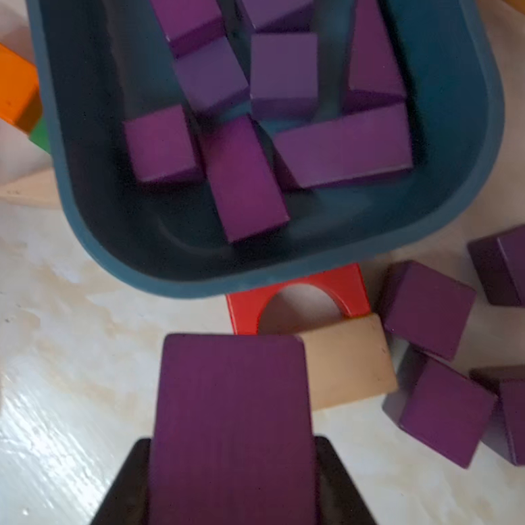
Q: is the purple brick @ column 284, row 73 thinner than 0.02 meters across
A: no
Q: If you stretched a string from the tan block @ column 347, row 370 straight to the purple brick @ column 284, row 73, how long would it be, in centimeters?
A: 12.1 centimeters
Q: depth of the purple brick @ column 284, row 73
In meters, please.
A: 0.204 meters
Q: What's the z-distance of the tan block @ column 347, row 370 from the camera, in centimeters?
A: 18.4 centimeters
